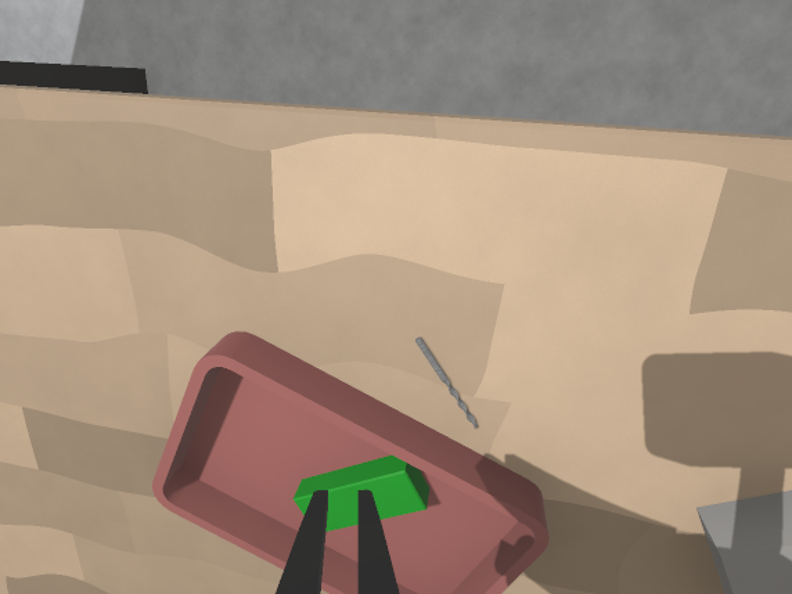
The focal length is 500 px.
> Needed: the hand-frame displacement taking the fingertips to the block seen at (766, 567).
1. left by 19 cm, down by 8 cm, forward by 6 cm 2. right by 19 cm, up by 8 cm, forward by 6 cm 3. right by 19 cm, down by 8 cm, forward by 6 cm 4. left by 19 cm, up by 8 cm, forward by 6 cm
3. right by 19 cm, down by 8 cm, forward by 6 cm
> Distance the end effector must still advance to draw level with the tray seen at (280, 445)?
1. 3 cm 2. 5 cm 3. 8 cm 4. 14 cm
4. 14 cm
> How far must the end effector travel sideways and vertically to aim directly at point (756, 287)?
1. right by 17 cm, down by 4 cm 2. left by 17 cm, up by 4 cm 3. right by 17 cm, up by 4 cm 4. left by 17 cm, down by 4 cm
3. right by 17 cm, up by 4 cm
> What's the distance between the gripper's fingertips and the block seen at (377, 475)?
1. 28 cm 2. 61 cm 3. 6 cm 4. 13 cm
4. 13 cm
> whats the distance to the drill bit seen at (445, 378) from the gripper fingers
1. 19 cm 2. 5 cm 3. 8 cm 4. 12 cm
4. 12 cm
